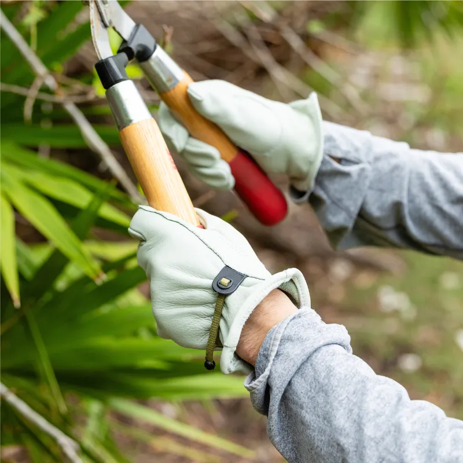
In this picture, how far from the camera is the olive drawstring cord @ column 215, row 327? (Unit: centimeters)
63.8 centimeters.

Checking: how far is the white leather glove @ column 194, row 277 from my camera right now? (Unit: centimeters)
64.1 centimeters.

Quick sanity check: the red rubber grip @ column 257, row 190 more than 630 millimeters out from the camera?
Yes.

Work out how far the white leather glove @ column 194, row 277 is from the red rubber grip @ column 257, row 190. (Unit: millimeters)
192 millimeters.

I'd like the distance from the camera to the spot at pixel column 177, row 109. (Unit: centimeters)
76.5 centimeters.

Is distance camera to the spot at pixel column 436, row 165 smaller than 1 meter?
Yes.

